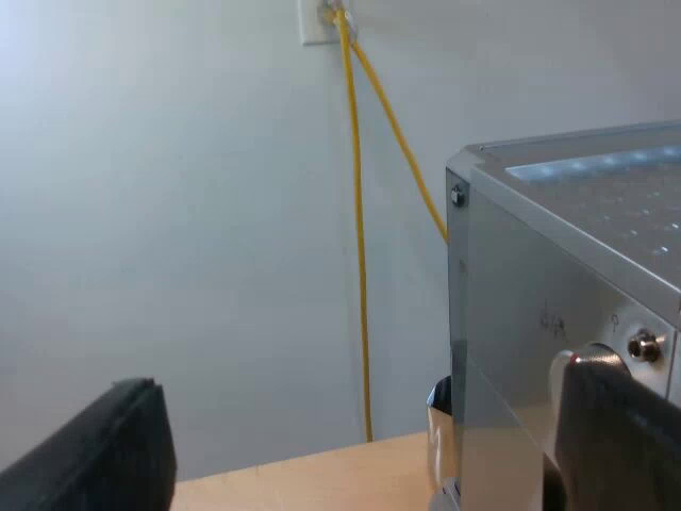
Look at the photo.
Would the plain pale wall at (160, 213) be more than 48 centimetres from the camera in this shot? yes
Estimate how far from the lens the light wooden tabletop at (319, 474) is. Roughly 61.0 centimetres.
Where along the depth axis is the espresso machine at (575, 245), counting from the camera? It's 24.5 centimetres away.
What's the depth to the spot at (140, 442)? Depth: 10.2 centimetres.
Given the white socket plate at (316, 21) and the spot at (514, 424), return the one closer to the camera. That's the spot at (514, 424).
